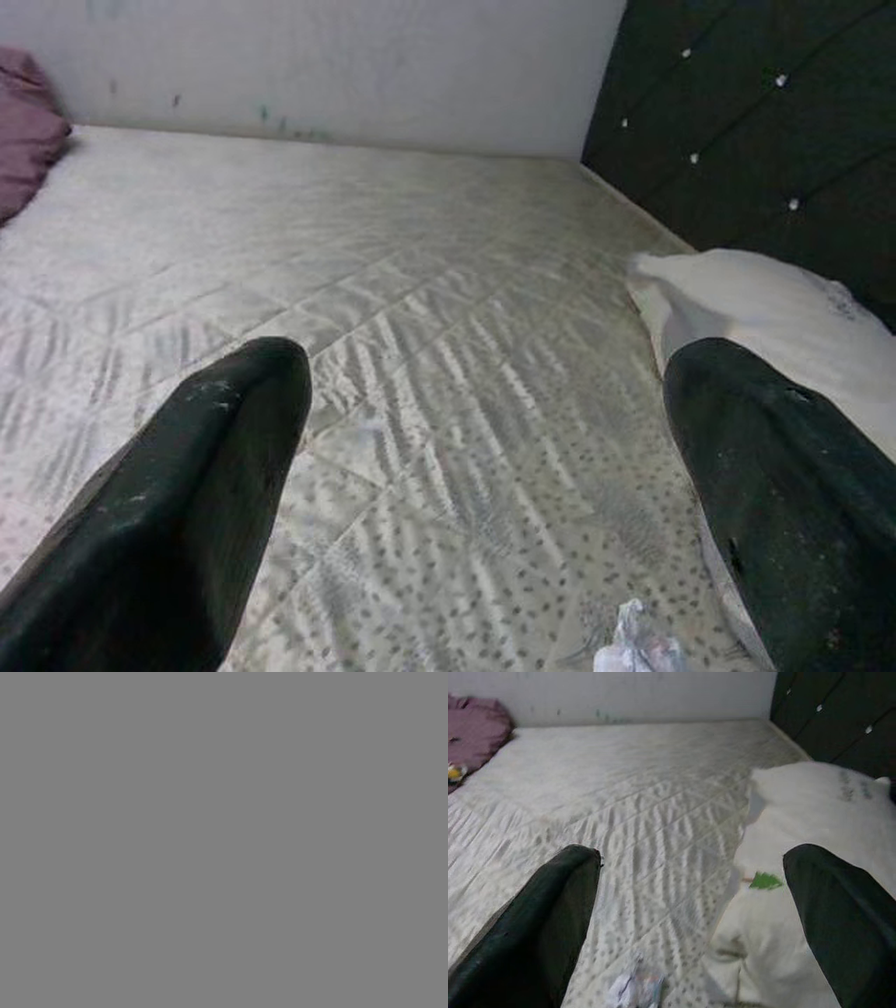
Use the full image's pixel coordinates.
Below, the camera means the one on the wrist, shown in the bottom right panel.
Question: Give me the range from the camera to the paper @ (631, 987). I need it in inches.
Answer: about 15.7 in

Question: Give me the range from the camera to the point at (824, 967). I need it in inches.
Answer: about 3.2 in

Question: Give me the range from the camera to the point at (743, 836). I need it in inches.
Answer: about 21.5 in

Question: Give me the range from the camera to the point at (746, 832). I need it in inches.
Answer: about 21.5 in

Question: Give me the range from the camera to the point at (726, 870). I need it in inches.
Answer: about 24.2 in

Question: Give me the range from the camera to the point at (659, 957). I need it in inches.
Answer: about 18.2 in

